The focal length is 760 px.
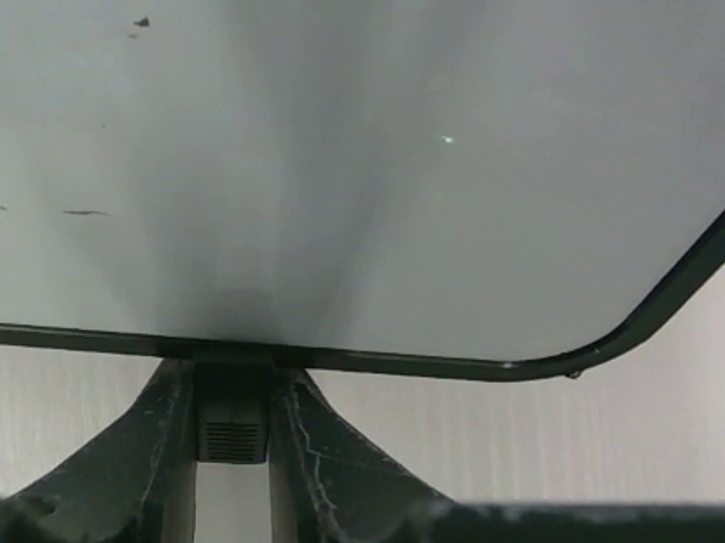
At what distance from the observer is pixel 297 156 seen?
0.303ft

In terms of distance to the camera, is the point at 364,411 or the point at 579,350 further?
the point at 364,411

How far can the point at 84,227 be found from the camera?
99mm

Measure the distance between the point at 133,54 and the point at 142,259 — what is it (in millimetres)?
35

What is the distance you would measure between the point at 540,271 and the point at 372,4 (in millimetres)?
51

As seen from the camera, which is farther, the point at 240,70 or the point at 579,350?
the point at 579,350

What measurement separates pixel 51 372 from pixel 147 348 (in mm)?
35

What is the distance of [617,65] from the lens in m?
0.09

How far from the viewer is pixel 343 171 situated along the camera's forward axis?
95 millimetres

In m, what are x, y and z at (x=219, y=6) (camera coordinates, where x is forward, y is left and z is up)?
(0.075, 0.015, 0.027)

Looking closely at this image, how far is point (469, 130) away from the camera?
9.1cm

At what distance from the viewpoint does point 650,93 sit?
8.9 centimetres

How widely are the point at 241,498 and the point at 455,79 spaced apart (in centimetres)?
10.1

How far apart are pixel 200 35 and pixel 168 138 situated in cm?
1.5

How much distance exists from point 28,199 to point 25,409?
0.219 ft

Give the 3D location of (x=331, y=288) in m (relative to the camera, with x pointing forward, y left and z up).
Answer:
(0.113, 0.005, -0.003)

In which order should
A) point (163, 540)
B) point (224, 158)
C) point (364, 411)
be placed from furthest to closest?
point (364, 411) → point (224, 158) → point (163, 540)

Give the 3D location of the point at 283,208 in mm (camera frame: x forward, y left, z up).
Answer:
(99, 11, 8)

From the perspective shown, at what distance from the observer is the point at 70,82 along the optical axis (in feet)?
0.26

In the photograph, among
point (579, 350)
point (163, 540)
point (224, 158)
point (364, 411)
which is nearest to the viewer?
point (163, 540)

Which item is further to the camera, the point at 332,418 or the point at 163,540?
the point at 332,418

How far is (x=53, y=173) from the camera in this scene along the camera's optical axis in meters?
0.09

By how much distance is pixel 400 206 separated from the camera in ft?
0.33
